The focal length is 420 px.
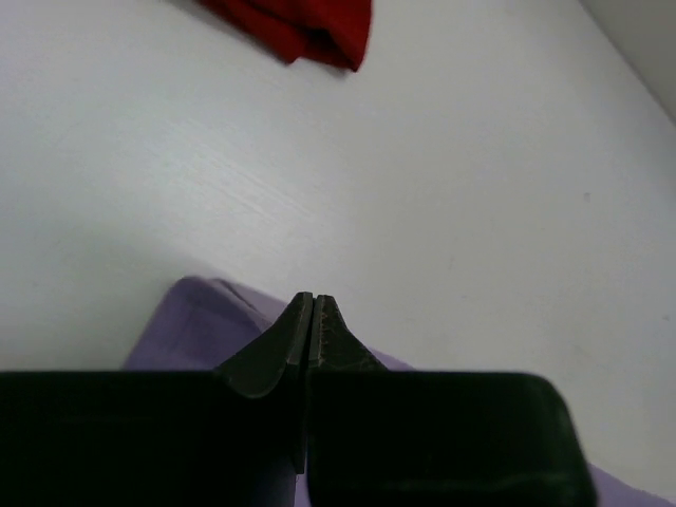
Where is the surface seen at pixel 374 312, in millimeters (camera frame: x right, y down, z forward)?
(33, 40, 305)

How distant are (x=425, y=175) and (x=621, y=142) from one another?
278mm

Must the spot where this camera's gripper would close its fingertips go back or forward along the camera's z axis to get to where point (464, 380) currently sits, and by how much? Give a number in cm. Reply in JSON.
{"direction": "back", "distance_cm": 11.6}

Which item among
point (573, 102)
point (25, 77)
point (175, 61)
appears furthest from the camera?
point (573, 102)

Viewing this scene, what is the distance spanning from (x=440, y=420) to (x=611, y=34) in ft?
1.85

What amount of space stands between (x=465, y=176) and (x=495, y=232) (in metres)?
0.06

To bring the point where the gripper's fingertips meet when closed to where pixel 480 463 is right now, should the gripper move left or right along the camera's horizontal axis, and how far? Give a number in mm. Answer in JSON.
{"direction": "right", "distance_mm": 16}

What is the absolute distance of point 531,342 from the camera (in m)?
0.38

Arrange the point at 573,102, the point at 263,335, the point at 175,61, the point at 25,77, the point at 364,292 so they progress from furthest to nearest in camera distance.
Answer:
the point at 573,102
the point at 364,292
the point at 175,61
the point at 25,77
the point at 263,335

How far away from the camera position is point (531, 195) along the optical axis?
1.253 ft

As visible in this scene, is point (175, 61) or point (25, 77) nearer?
point (25, 77)

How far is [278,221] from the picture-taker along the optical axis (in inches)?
10.72

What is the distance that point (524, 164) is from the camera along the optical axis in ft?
1.24

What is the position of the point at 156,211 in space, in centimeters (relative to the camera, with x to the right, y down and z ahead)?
(-10.0, -2.6, 23.9)

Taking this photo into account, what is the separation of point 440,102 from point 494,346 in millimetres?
212

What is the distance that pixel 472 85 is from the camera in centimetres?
35.0

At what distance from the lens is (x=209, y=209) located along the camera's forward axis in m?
0.25

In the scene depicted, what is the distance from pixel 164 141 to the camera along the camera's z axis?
0.24 m

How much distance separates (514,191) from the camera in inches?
14.63

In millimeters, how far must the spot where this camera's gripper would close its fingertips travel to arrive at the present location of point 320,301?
17

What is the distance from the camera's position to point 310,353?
9.1cm

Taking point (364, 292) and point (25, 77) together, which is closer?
point (25, 77)

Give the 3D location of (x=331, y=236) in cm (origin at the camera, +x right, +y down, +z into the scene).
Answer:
(0.1, -1.5, 28.9)

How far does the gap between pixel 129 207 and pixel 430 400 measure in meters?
0.24

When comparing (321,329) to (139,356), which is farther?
(139,356)

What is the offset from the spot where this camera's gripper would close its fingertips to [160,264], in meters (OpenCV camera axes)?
(-0.093, -0.013, 0.091)
